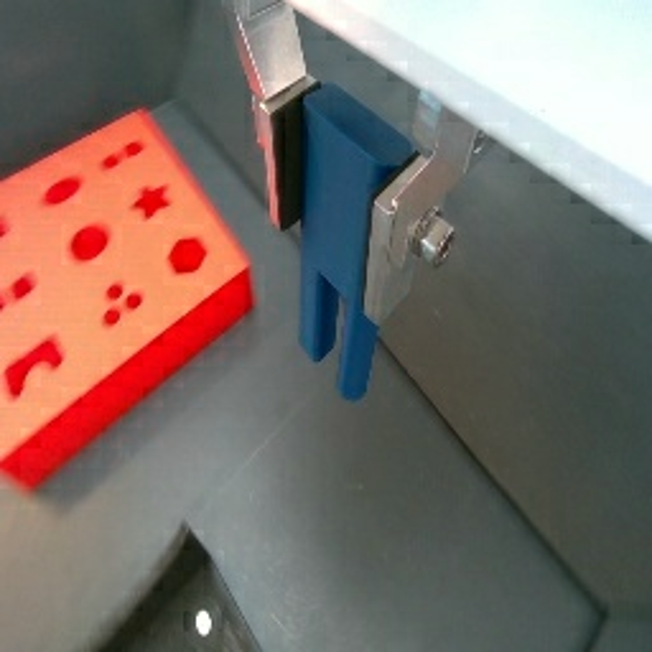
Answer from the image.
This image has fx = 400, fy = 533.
the surface at (98,261) depth value	14.4 in
the surface at (70,541) camera range	12.2 in
straight-line distance the surface at (485,383) to the surface at (77,553)	13.5 in
the surface at (161,449) range from camera	13.5 in
the surface at (485,383) z-depth	13.2 in
Distance (the surface at (70,541), the surface at (98,261))	7.1 in
depth to the surface at (77,553)	12.1 in
